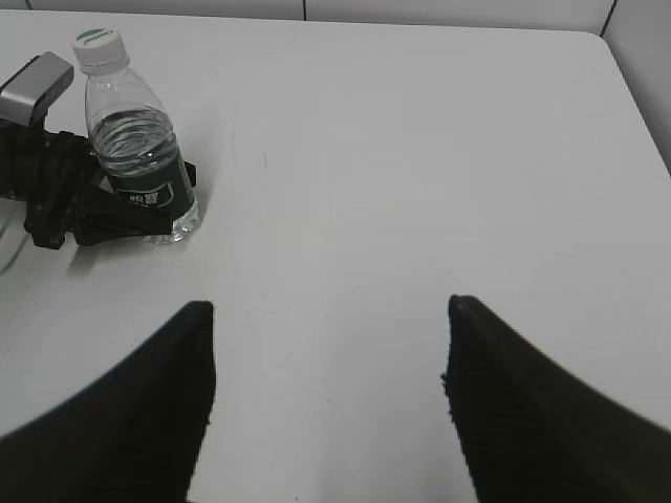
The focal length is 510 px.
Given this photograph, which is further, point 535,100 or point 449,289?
point 535,100

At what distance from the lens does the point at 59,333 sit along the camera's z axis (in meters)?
0.387

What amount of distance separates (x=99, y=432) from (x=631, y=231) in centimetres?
47.8

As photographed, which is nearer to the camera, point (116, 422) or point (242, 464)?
point (116, 422)

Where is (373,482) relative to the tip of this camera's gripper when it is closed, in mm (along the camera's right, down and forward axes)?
(23, 130, 200)

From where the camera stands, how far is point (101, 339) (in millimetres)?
385

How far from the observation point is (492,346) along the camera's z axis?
94 millimetres

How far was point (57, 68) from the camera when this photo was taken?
0.368 meters

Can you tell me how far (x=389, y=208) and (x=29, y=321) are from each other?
0.305 meters

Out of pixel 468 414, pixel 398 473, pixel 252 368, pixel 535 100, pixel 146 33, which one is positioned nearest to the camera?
pixel 468 414

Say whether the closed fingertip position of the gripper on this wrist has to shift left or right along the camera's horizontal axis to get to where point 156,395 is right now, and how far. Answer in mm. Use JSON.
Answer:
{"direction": "left", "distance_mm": 28}

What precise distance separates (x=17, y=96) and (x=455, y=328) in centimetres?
34.5

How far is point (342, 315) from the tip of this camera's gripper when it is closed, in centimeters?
27.9

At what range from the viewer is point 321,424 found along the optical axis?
0.344 metres

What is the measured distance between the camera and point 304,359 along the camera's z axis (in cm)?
37.4

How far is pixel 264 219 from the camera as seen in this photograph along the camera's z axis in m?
0.461

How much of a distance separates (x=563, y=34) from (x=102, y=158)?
0.574 metres

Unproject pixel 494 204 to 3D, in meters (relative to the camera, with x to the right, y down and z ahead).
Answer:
(0.143, -0.025, 0.471)

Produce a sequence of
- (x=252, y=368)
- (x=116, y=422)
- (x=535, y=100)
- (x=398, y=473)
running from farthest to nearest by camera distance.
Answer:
(x=535, y=100) > (x=252, y=368) > (x=398, y=473) > (x=116, y=422)

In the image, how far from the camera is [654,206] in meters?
0.469

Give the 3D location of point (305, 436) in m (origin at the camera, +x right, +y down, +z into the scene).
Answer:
(-0.021, 0.134, 0.339)

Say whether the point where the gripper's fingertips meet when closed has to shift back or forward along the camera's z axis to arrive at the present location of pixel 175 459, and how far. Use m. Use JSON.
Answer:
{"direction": "back", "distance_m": 0.027}

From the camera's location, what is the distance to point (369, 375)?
36.5 centimetres

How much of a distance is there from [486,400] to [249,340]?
1.007 ft

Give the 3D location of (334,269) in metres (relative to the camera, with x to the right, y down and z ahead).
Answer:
(-0.003, 0.031, 0.425)

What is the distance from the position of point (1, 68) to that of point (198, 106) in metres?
0.253

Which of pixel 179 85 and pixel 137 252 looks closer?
pixel 137 252
